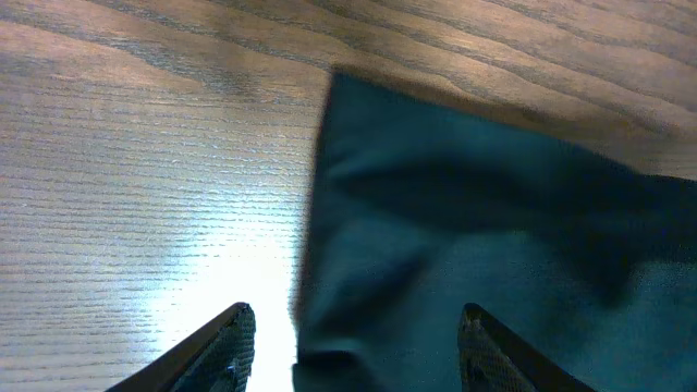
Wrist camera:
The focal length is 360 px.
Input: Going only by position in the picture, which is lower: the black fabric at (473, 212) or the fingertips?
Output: The fingertips
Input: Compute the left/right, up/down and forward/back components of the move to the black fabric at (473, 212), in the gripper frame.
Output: 6.9 cm right / 2.3 cm down / 10.4 cm forward
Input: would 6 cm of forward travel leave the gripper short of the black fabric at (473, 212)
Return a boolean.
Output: True
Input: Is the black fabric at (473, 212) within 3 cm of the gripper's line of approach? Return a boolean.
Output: False
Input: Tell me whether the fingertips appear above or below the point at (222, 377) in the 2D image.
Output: Above
